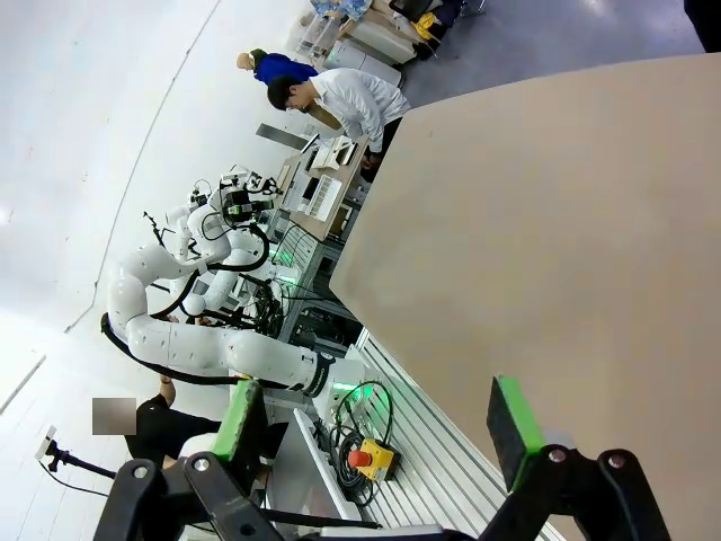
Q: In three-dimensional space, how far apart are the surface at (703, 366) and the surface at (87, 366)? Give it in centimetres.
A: 431 centimetres
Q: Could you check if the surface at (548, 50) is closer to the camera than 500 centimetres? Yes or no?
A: Yes
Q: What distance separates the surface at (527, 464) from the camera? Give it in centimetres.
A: 10 centimetres
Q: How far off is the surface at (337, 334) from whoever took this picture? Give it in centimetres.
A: 278 centimetres
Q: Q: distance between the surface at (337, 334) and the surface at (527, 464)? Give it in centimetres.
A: 270 centimetres
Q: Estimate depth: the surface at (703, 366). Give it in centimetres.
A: 28 centimetres
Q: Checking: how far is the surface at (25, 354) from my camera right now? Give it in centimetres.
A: 286 centimetres
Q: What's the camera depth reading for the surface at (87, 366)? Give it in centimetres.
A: 329 centimetres
